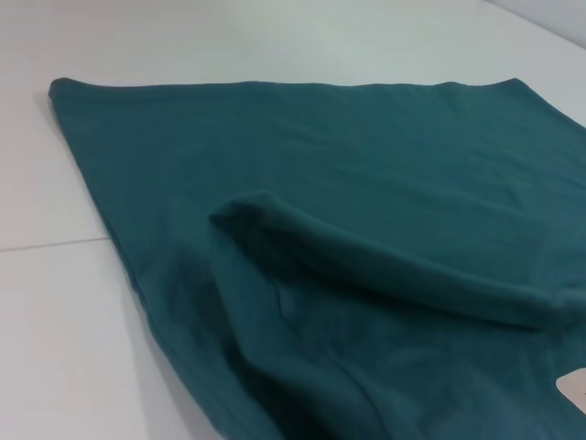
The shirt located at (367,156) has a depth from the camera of 0.460 m.
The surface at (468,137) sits 0.529 m from the camera.
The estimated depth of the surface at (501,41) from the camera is 0.856 m.
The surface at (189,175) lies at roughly 0.382 m from the camera.
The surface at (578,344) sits 0.321 m from the camera.
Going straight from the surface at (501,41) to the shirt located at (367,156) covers 0.522 m.
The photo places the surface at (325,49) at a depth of 0.669 m.
